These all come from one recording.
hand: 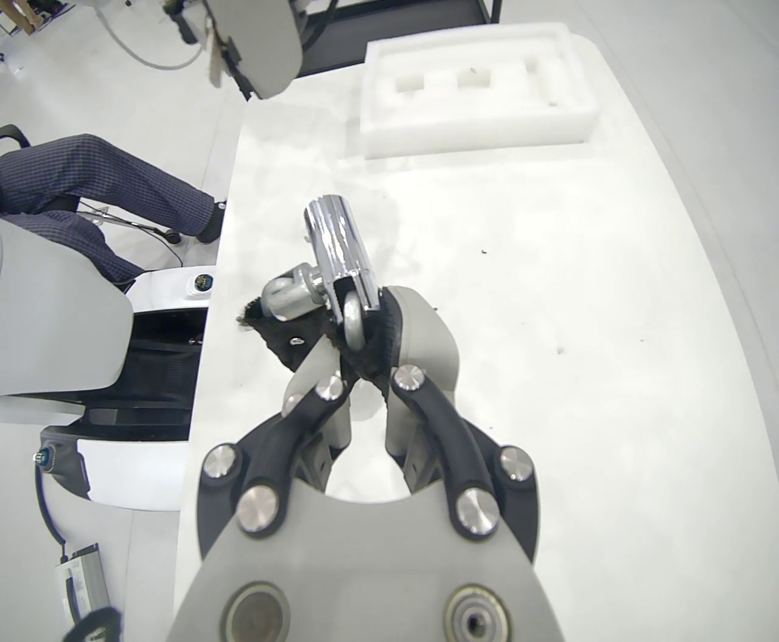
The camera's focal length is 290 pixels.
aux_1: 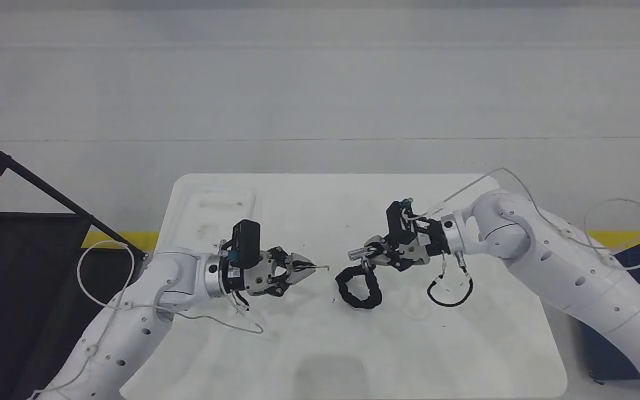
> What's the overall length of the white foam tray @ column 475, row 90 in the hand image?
Best guess, 297mm.
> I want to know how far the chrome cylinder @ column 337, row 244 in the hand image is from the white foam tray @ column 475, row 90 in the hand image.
426mm
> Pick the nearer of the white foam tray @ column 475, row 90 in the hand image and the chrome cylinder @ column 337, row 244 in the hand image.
The nearer one is the chrome cylinder.
